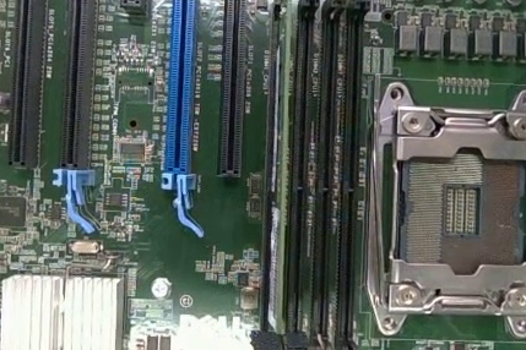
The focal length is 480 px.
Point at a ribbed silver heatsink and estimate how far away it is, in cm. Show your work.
Pixel: (63, 328)
Edge pixels: (0, 332), (121, 336)
Span in pixels = sqrt((121 - 0)^2 + (336 - 332)^2) = 121 px
Real span: about 4.5 cm
Depth = focal length * real span / span in pixels = 480 * 4.5 / 121 = 17.9 cm
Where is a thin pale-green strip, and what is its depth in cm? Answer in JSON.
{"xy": [283, 151], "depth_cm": 18.7}
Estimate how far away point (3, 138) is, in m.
0.194
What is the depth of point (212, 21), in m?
0.198
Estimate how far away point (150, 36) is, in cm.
19.7
